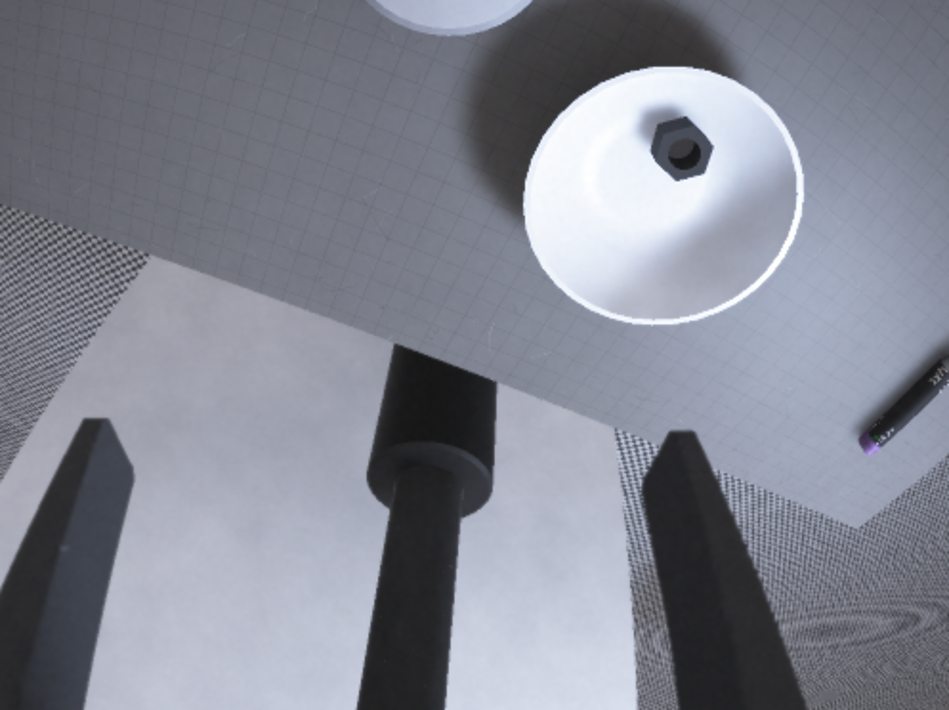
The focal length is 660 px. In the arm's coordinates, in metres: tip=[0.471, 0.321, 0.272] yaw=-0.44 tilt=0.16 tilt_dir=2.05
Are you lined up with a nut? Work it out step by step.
Nut: at (692, 159)
Going straight down, the gripper lands at: (463, 46)
Gap right in the image ≈ 0.113 m
Gap up in the image ≈ -0.036 m
Image right, in the arm's axes = (cos(yaw), sin(yaw)) = (cos(-0.44), sin(-0.44)) = (0.905, -0.426)
Image up, in the arm's axes = (-sin(yaw), cos(yaw)) = (0.426, 0.905)
Move = gap right × image right + gap up × image up = 0.113 × (0.905, -0.426) + (-0.036) × (0.426, 0.905) = (0.087, -0.081) m
Goal = tip + move = (0.471, 0.321) + (0.087, -0.081) = (0.558, 0.240) m
Distance to move = √(0.087² + (-0.081)²) = 0.119 m
Lined up (within 0.02 m)? 0.119 ≥ 0.02, so no
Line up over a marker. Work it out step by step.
Marker: at (913, 401)
Going straight down, the gripper lands at: (463, 46)
Gap right in the image ≈ 0.325 m
Gap up in the image ≈ -0.162 m
Image right, in the arm's axes = (cos(yaw), sin(yaw)) = (cos(-0.44), sin(-0.44)) = (0.905, -0.426)
Image up, in the arm's axes = (-sin(yaw), cos(yaw)) = (0.426, 0.905)
Move = gap right × image right + gap up × image up = 0.325 × (0.905, -0.426) + (-0.162) × (0.426, 0.905) = (0.225, -0.285) m
Goal = tip + move = (0.471, 0.321) + (0.225, -0.285) = (0.696, 0.036) m
Distance to move = √(0.225² + (-0.285)²) = 0.363 m
Lined up to begin with (within 0.02 m)? 0.363 ≥ 0.02, so no
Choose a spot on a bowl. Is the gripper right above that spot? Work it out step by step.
Bowl: at (650, 218)
Going straight down, the gripper lands at: (463, 46)
Gap right in the image ≈ 0.102 m
Gap up in the image ≈ -0.076 m
Image right, in the arm's axes = (cos(yaw), sin(yaw)) = (cos(-0.44), sin(-0.44)) = (0.905, -0.426)
Image up, in the arm's axes = (-sin(yaw), cos(yaw)) = (0.426, 0.905)
Move = gap right × image right + gap up × image up = 0.102 × (0.905, -0.426) + (-0.076) × (0.426, 0.905) = (0.060, -0.112) m
Goal = tip + move = (0.471, 0.321) + (0.060, -0.112) = (0.531, 0.209) m
Distance to move = √(0.060² + (-0.112)²) = 0.127 m
Lined up (within 0.02 m)? 0.127 ≥ 0.02, so no
